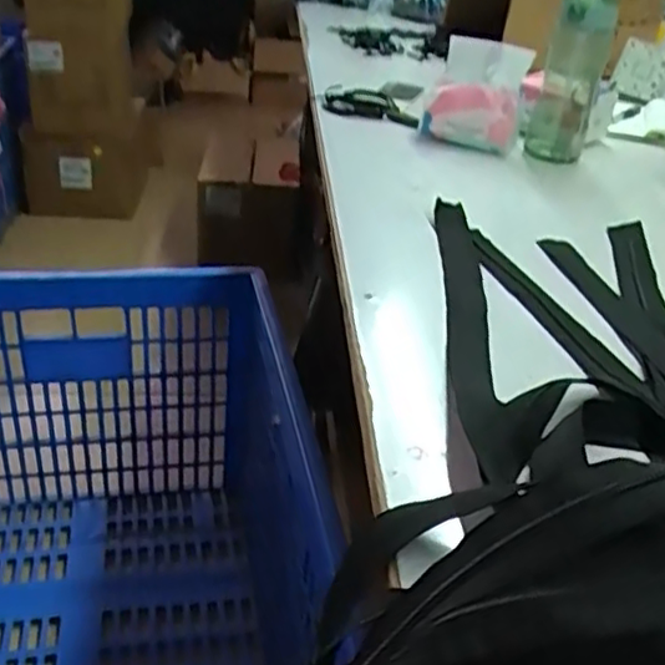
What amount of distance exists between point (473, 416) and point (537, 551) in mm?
214

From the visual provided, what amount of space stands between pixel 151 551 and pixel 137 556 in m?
0.025

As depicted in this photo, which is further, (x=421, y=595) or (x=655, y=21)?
(x=655, y=21)

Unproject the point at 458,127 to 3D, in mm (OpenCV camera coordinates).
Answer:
(165, -269, 959)

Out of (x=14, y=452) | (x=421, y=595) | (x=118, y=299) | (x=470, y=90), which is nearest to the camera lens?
(x=421, y=595)

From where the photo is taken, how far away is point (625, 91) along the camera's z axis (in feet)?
4.226

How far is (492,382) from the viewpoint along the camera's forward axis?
0.514m

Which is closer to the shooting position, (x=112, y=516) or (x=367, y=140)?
(x=367, y=140)

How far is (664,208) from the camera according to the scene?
2.799 feet

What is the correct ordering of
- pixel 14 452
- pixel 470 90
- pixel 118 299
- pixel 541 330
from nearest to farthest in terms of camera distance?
pixel 541 330
pixel 470 90
pixel 118 299
pixel 14 452

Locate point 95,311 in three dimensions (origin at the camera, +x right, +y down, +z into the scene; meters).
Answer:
(-0.391, -0.034, 1.182)

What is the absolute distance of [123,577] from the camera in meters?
1.285

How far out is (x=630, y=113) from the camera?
1.181m

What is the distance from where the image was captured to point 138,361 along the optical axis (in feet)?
4.131

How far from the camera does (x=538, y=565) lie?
269 millimetres

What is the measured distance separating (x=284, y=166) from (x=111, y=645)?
4.965ft

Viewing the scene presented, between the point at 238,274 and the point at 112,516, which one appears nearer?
the point at 238,274

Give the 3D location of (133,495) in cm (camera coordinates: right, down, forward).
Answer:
(-38.5, 31.4, 140.2)

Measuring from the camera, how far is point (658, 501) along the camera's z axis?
259mm

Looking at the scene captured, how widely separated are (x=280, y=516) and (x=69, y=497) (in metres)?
0.408

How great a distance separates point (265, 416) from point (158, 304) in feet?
1.024

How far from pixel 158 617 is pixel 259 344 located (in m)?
0.488

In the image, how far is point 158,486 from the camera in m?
1.416
